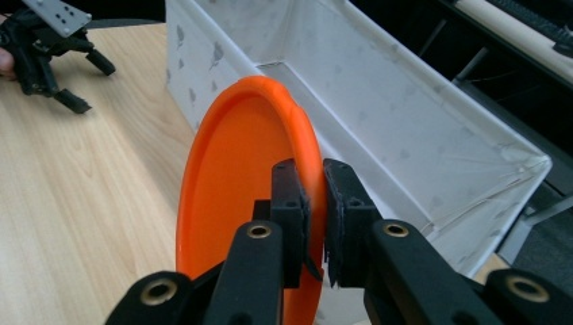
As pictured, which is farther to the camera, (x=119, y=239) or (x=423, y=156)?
(x=423, y=156)

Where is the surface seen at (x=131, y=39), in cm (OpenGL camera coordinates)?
(-29.5, 23.3, -55.8)

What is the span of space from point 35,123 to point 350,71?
1.593 feet

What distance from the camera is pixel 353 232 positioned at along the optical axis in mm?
77

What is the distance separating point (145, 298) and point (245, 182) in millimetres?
136

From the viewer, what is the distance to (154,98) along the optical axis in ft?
1.592

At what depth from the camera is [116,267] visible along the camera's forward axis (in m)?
0.320

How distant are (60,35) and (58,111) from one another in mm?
103

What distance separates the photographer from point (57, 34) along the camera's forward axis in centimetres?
38.6

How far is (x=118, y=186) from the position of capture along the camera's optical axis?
376 millimetres

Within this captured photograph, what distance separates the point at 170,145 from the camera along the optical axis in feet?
1.432

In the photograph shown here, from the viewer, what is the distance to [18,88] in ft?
1.384

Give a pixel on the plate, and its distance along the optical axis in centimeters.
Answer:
[237,178], 19.5 centimeters

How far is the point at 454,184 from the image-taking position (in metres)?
0.442

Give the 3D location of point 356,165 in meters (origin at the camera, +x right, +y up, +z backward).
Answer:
(0.123, -0.006, -0.517)

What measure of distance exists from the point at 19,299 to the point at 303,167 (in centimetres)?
34.5

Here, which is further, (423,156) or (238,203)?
(423,156)

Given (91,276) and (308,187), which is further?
(91,276)
